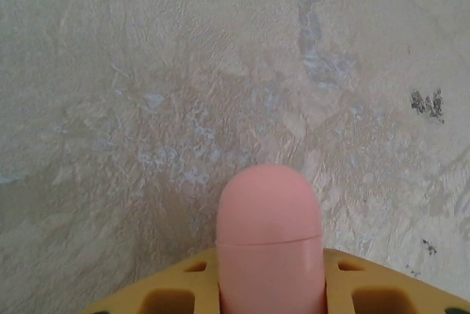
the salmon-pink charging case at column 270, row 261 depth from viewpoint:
6.8 centimeters
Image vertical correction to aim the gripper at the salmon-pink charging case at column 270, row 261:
Up
